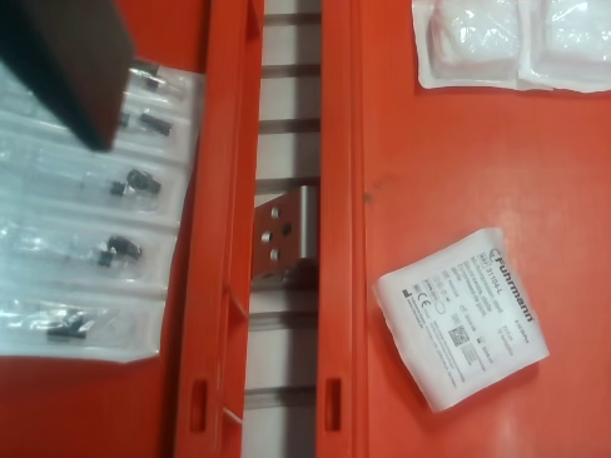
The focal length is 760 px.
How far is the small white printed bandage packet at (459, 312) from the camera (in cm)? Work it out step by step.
Physical size ≈ 7.0 cm
Opposite edges: (432, 254), (493, 383)
Size in pixels = sqrt((493 - 432)^2 + (383 - 254)^2) = 143 px
Distance = focal length * physical size / size in pixels = 760 * 7.0 / 143 = 37.2 cm
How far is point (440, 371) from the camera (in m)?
0.374
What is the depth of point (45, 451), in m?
0.376
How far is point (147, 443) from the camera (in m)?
0.380
